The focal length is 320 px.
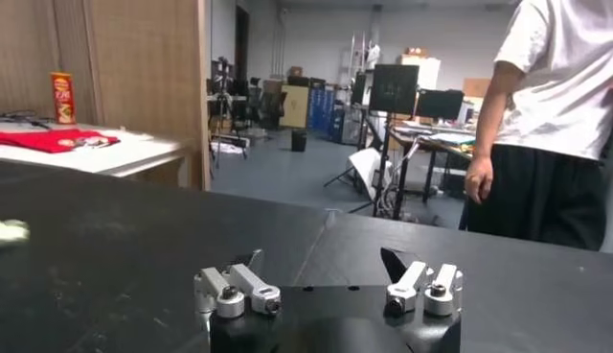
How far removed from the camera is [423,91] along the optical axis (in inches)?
157.77

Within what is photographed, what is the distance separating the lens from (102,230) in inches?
18.97

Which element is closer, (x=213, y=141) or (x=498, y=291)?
(x=498, y=291)

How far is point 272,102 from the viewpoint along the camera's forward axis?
24.103ft

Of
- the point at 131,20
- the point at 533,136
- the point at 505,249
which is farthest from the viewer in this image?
the point at 131,20

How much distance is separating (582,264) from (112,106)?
176.3cm

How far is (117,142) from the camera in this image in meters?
1.057

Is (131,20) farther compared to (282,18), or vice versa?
(282,18)

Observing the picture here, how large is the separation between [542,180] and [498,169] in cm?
11.5

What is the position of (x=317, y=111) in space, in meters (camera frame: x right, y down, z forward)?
(0.230, -1.748, 7.863)

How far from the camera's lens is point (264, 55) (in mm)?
7591

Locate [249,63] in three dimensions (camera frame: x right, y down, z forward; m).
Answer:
(-1.434, -2.881, 7.681)

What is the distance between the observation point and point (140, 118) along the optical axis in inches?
59.84

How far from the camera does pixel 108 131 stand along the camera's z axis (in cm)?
116.7

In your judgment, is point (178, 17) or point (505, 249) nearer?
point (505, 249)

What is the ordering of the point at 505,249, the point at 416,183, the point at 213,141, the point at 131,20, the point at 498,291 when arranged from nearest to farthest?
the point at 498,291
the point at 505,249
the point at 131,20
the point at 416,183
the point at 213,141

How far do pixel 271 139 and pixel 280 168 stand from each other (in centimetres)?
219.7

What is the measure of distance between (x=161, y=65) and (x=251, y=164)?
9.086 ft

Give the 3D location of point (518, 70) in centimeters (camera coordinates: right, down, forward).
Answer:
(64.0, -33.9, 95.1)

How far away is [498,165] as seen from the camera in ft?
3.150

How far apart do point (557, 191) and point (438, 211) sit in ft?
7.492

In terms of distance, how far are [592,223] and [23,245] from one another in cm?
133.1

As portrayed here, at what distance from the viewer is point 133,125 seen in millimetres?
1526
